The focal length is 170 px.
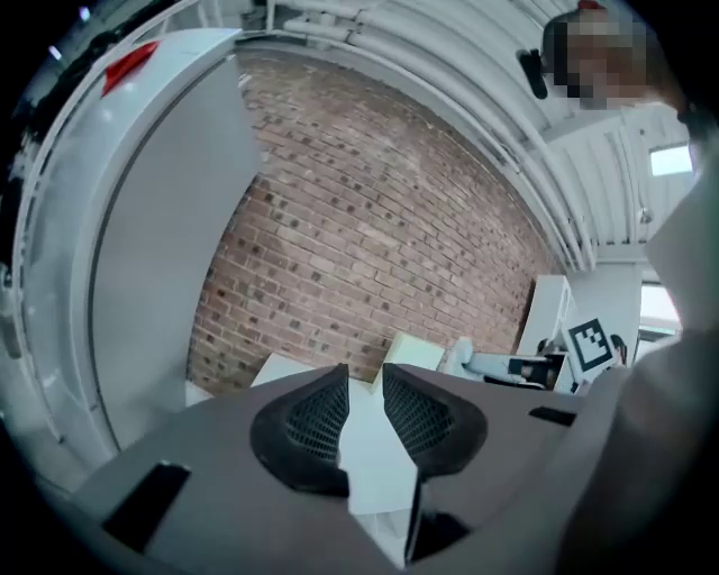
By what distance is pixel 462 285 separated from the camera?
37.24 inches

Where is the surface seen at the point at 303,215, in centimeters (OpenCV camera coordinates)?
(-25.5, -31.1, 70.4)

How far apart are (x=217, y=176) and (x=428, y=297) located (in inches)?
40.80

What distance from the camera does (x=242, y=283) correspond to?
2.145 feet

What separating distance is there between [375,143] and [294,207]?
1.861 ft

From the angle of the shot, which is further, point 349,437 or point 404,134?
point 404,134

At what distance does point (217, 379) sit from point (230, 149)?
97.0cm

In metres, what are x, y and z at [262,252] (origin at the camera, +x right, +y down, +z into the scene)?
(-0.429, -0.141, 0.670)

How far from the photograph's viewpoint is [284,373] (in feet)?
1.96

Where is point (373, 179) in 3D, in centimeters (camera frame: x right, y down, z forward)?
(6.1, -53.1, 77.1)

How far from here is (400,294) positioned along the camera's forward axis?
84.3 centimetres

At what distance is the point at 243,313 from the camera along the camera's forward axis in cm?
66.0

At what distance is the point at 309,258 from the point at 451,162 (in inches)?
42.33

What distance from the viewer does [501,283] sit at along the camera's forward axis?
105.3cm

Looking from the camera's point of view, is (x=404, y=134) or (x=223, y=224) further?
(x=404, y=134)

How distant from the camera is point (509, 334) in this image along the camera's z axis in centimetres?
112.5

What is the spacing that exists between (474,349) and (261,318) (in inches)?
51.73

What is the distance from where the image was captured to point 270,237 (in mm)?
674

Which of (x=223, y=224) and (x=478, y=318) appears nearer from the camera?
(x=223, y=224)

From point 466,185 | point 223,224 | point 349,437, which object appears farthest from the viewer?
point 466,185

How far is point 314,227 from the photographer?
0.72 metres

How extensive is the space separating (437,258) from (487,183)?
80.3 cm

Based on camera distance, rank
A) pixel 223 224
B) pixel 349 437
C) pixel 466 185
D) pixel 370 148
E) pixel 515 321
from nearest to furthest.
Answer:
pixel 349 437, pixel 223 224, pixel 370 148, pixel 466 185, pixel 515 321
